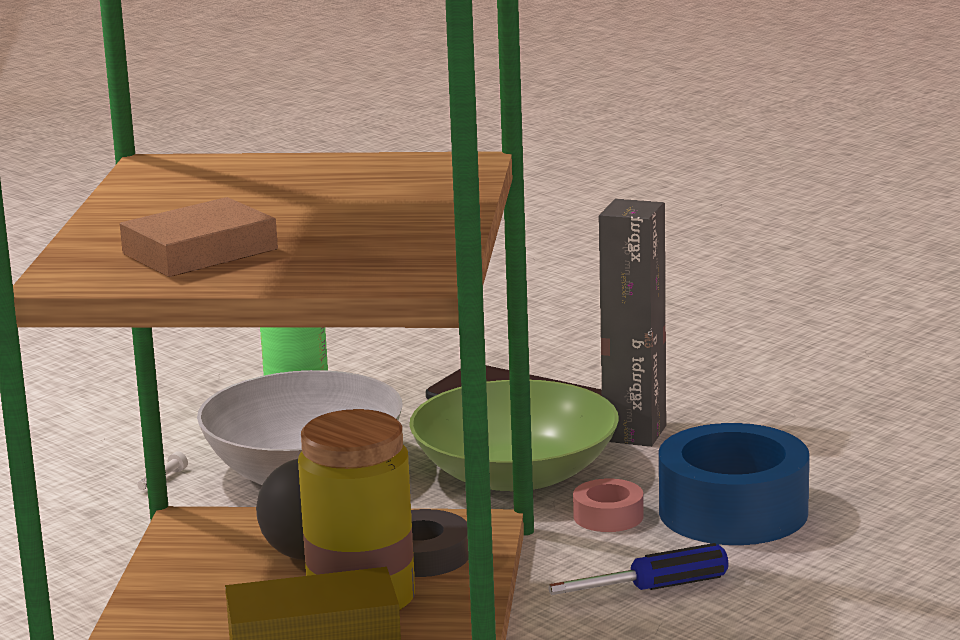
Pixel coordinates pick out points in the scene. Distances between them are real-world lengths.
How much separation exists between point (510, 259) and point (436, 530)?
0.198 metres

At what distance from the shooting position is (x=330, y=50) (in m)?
3.030

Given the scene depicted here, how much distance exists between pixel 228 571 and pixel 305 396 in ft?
0.897

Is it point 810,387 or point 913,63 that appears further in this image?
point 913,63

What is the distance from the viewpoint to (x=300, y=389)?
1.785 meters

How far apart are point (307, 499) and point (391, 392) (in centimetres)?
30.9

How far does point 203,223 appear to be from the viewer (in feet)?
4.350

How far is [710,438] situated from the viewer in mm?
1656

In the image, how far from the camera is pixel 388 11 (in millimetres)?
3242

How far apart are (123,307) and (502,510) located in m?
0.435

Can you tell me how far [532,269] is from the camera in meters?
2.159

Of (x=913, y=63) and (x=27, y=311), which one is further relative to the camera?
(x=913, y=63)

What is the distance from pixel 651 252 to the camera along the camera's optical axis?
169.9 cm

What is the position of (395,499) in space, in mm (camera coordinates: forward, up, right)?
(1438, -117, -55)

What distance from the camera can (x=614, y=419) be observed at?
66.82 inches

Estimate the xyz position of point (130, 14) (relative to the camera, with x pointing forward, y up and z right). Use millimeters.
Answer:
(3285, 453, -518)

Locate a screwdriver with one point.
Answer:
(659, 570)
